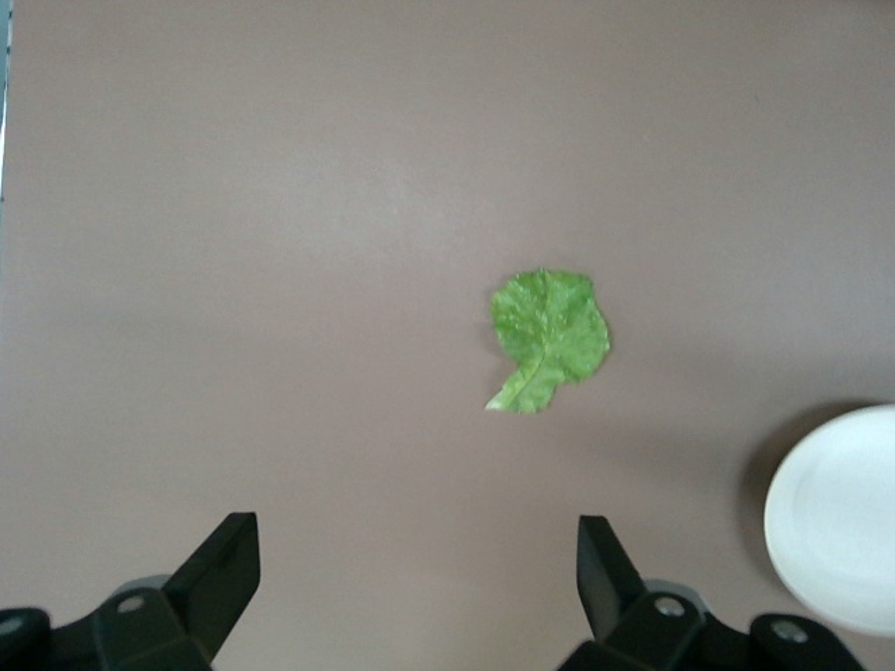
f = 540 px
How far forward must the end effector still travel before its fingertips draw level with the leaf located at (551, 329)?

40.9 centimeters

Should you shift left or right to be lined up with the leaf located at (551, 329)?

right

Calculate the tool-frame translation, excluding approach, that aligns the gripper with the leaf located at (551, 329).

right 11.4 centimeters / up 3.9 centimeters

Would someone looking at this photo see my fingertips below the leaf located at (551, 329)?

yes

